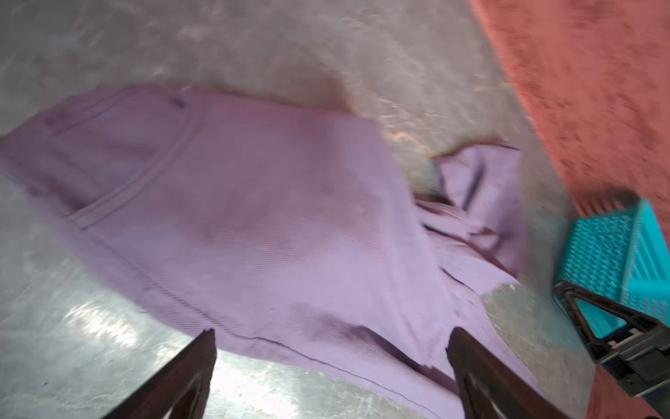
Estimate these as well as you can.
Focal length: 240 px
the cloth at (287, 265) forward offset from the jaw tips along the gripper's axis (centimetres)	7.9
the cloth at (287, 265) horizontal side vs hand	left
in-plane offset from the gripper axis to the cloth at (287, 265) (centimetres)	left 3.5, down 3.0
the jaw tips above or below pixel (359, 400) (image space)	above
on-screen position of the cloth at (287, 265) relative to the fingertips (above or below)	above
